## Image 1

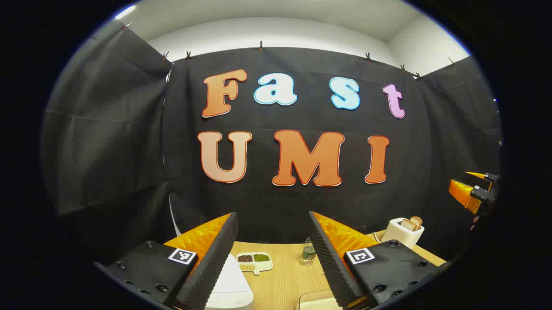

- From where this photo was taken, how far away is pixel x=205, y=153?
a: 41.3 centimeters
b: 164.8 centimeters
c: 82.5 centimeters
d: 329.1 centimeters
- c: 82.5 centimeters
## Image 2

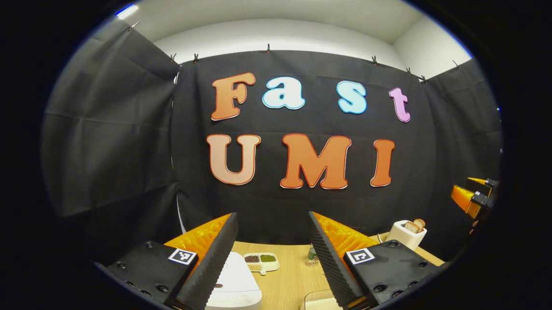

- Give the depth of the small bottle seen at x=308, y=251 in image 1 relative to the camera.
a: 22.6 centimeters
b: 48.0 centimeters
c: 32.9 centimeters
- b: 48.0 centimeters
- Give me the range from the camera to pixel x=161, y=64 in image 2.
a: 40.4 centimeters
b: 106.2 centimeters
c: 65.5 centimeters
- c: 65.5 centimeters
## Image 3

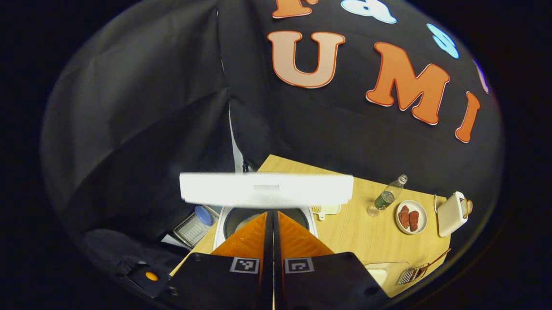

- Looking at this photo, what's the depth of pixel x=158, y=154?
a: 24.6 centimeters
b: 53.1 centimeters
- b: 53.1 centimeters
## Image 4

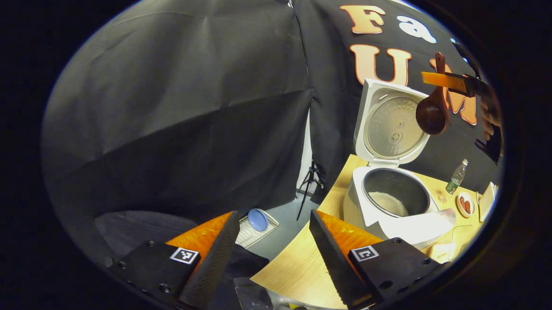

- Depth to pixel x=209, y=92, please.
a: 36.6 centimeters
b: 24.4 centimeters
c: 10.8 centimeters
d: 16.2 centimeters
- a: 36.6 centimeters
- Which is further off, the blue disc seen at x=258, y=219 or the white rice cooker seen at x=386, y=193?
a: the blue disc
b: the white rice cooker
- a: the blue disc
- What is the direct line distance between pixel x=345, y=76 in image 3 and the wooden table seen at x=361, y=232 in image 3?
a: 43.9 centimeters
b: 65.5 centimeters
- b: 65.5 centimeters
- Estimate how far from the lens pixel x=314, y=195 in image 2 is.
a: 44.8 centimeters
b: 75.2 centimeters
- b: 75.2 centimeters
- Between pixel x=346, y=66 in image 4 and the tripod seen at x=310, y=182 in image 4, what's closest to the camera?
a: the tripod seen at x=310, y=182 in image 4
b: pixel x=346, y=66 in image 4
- b: pixel x=346, y=66 in image 4
